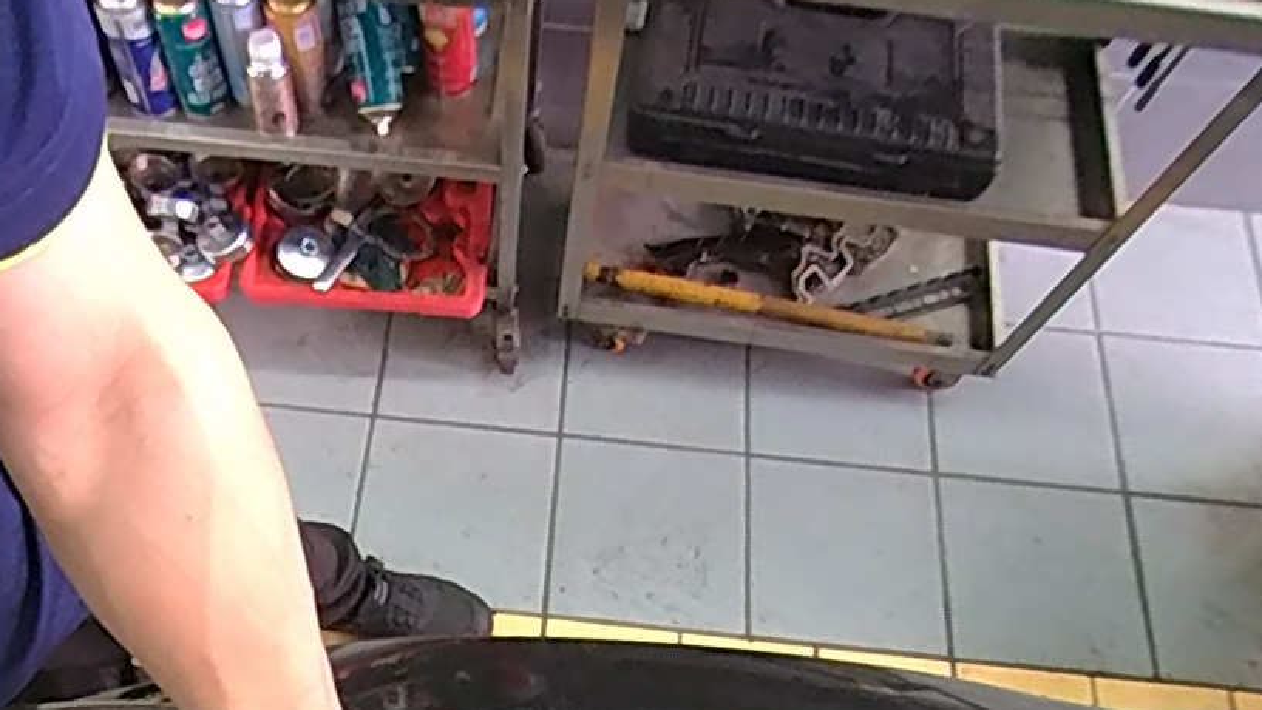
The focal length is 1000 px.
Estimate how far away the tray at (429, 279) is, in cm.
152.3
